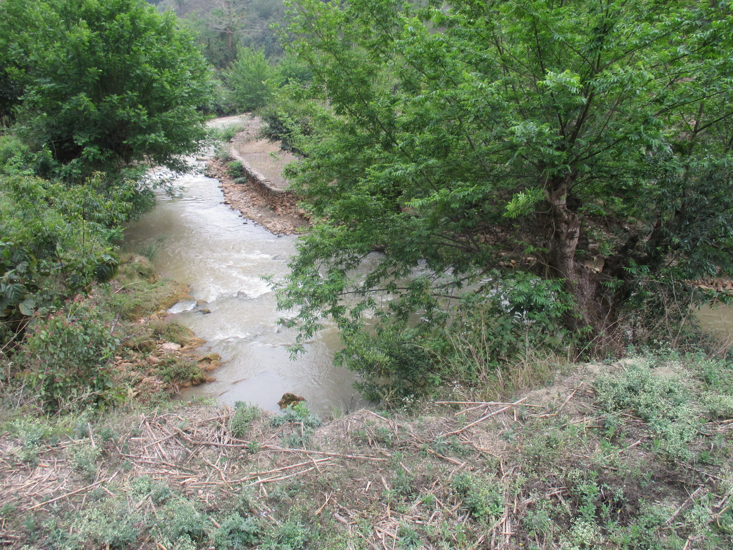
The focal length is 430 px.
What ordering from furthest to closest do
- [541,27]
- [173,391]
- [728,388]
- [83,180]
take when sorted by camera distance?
[83,180] > [173,391] > [541,27] > [728,388]

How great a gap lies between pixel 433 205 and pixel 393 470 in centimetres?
364

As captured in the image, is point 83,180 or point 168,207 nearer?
point 83,180

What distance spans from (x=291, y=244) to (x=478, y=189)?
29.1ft

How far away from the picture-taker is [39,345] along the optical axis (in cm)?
425

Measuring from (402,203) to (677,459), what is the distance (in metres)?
4.32

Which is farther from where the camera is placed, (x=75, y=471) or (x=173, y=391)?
(x=173, y=391)

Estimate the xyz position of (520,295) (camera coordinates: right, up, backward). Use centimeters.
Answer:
(181, -24, -510)

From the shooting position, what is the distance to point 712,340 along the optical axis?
5.16m

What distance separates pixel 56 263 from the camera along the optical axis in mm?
5047

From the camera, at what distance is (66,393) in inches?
172

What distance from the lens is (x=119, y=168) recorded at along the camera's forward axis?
1195 centimetres

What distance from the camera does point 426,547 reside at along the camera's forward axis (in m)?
2.46

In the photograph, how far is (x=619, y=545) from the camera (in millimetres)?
2350

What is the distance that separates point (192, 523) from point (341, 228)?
4946 millimetres

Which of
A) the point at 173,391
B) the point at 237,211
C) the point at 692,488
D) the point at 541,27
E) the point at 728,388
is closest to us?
the point at 692,488

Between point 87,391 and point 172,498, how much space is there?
2208 millimetres

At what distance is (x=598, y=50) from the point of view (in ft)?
14.2

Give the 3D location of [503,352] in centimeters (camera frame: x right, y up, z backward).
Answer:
(155, -88, -493)

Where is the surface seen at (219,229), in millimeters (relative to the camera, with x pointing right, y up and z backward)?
(-4890, 1510, -14375)

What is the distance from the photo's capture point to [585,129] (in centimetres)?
515

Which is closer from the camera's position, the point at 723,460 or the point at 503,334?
the point at 723,460

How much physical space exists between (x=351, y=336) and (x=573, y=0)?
467cm
